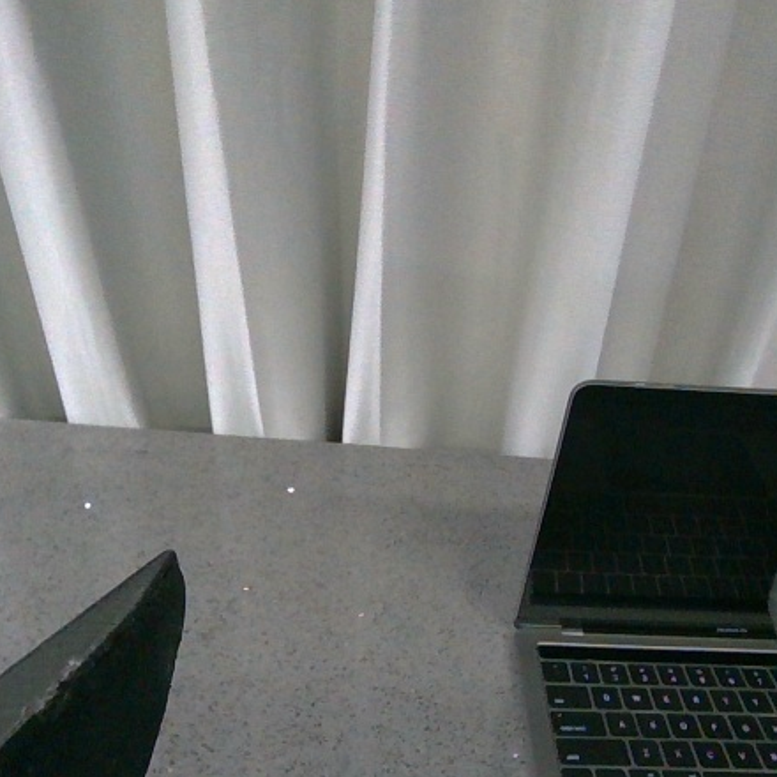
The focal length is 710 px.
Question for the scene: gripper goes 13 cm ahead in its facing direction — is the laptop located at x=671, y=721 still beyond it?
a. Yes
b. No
a

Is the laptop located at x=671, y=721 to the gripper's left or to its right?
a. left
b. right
b

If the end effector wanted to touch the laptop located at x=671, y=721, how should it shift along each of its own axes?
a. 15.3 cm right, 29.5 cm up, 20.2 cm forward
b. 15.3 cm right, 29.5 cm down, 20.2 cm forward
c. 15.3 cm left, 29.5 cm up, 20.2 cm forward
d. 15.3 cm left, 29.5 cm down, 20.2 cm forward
b

